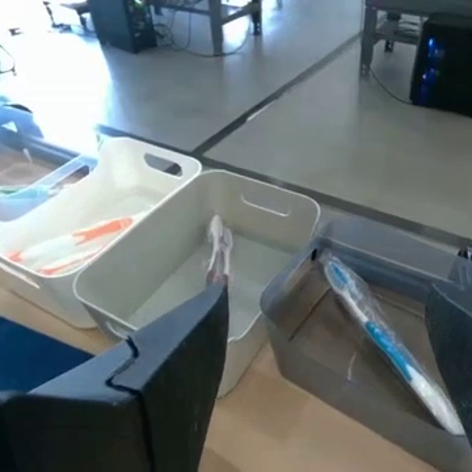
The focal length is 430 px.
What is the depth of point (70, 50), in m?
3.296
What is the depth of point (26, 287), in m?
0.384
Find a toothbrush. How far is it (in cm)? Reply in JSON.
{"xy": [361, 306], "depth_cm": 37.1}
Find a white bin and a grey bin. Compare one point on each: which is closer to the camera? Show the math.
White bin: at (146, 275), depth ≈ 40.3 cm
Grey bin: at (334, 379), depth ≈ 31.2 cm
Compare the depths: 31.2 < 40.3
Closer: grey bin
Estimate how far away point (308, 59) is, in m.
3.186
